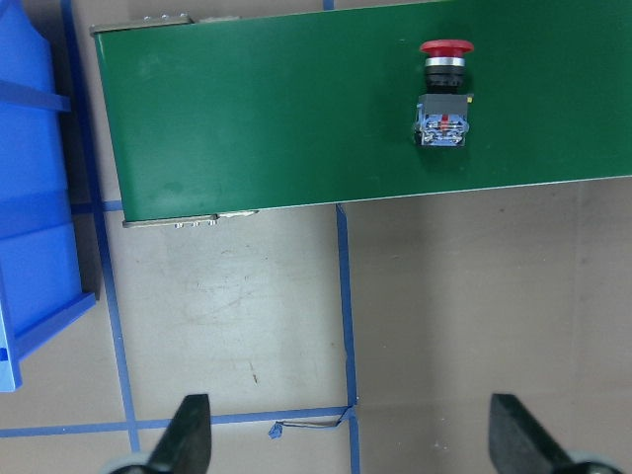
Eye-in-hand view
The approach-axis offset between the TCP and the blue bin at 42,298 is 229 mm.
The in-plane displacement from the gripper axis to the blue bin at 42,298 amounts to 251 mm to the left and 20 mm down.
